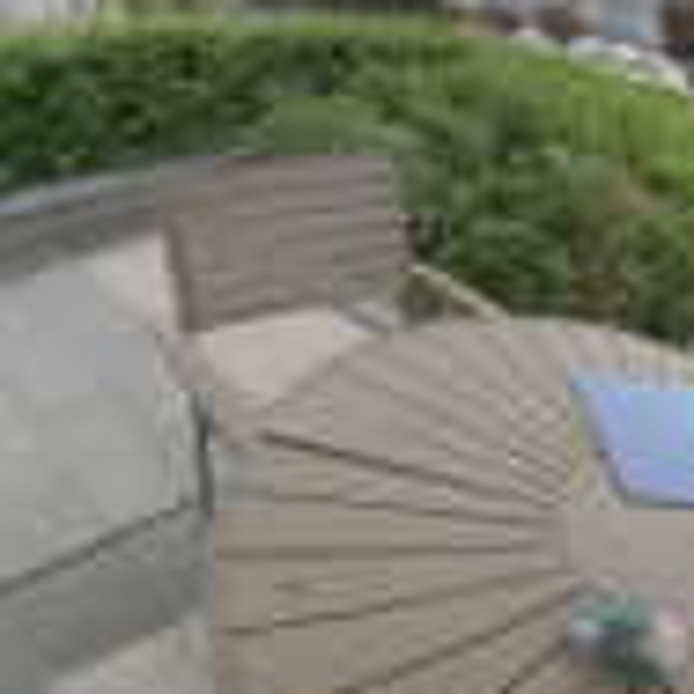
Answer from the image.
(1) Give an estimate of the distance between the mouse at 631,646 and the point at 350,380. I need it in cm. Digits only.
Solution: 40
(2) The round slatted table at 424,572 — depth? I need it in cm. Digits only.
Solution: 46
(3) Report the depth value at the point at 276,114. I need it in cm. Digits only.
Solution: 298
(4) Which has more distance from the camera: the mouse at 631,646 or the blue mousepad at 690,439?
Solution: blue mousepad
